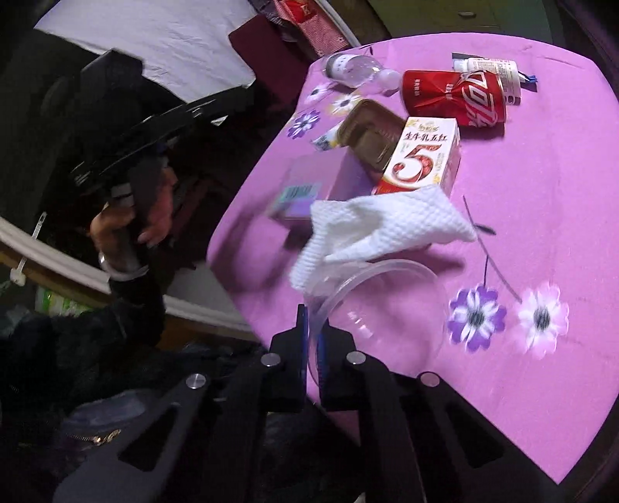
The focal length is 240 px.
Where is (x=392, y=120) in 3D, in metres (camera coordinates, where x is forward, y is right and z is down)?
(0.221, 0.094, -0.150)

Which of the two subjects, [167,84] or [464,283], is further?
[167,84]

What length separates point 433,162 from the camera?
0.171m

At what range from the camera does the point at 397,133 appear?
0.751 feet

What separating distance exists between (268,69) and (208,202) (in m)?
0.982

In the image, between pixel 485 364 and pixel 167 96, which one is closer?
pixel 485 364

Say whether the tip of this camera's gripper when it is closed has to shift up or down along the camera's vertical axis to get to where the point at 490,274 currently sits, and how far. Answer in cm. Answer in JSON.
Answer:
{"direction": "up", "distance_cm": 2.2}

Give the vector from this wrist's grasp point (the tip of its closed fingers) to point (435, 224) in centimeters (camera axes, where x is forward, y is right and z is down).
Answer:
(0.3, 7.8, -5.6)

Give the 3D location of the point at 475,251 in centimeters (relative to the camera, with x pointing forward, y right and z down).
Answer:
(15.9, 13.7, -0.3)

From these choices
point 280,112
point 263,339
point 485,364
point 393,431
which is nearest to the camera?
point 393,431

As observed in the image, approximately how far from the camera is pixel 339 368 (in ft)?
0.259

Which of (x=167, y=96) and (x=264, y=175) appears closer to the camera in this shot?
(x=264, y=175)

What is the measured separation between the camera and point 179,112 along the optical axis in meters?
0.115

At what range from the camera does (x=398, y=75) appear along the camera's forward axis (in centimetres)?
25.6

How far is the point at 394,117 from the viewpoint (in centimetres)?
21.8

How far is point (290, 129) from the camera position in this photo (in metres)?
0.406

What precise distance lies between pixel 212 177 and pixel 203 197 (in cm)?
15.0

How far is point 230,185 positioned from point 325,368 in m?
1.653

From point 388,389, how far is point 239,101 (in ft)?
0.595

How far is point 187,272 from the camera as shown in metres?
1.743

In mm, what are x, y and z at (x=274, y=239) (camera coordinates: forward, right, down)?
(312, -44, -21)

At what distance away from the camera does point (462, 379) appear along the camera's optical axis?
0.431 ft

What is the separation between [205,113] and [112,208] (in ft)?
0.385

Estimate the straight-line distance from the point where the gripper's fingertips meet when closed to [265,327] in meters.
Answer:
0.153

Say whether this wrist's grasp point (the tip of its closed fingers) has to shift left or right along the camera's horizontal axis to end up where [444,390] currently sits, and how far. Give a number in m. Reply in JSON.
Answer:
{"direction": "right", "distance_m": 0.044}

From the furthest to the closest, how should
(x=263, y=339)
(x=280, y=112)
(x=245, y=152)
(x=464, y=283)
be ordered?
(x=245, y=152) → (x=280, y=112) → (x=263, y=339) → (x=464, y=283)

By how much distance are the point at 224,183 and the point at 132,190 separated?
1501 mm
